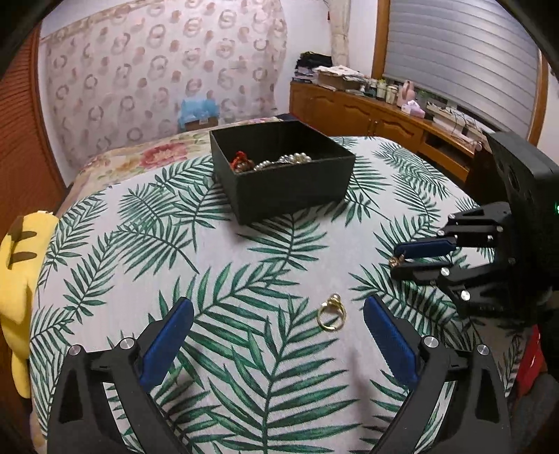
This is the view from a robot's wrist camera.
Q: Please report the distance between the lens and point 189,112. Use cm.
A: 158.2
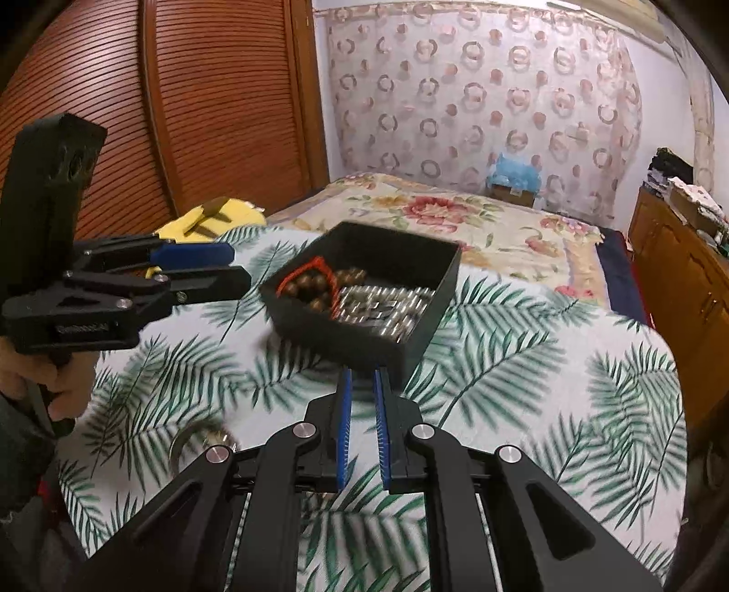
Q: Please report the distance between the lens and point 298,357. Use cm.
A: 22.8
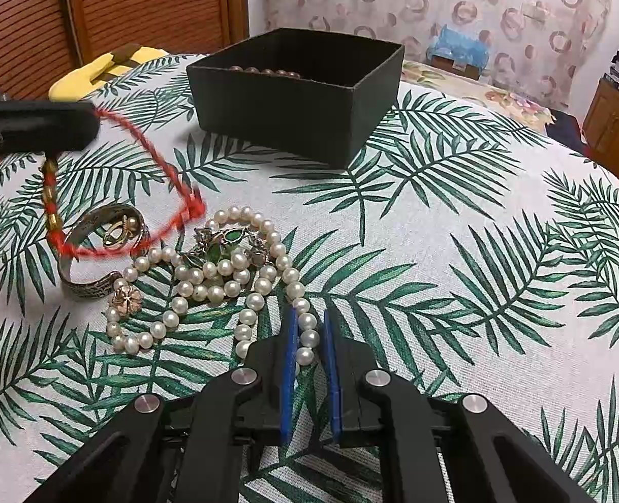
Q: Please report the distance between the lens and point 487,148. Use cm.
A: 22.0
